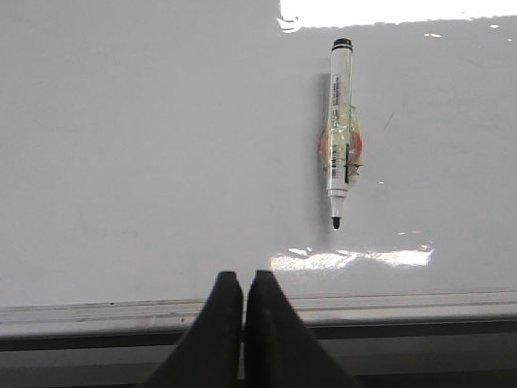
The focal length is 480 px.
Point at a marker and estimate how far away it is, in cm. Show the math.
Position in the image: (339, 94)
Edge pixels: (339, 39), (339, 227)
Apparent size = 227 − 39 = 188 px
Real size ≈ 13.5 cm
Distance from the camera = focal length × real size ÷ apparent size = 480 × 13.5 ÷ 188 = 34.5 cm
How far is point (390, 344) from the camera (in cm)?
33.3
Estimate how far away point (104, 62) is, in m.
0.372
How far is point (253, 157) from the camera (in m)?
0.353
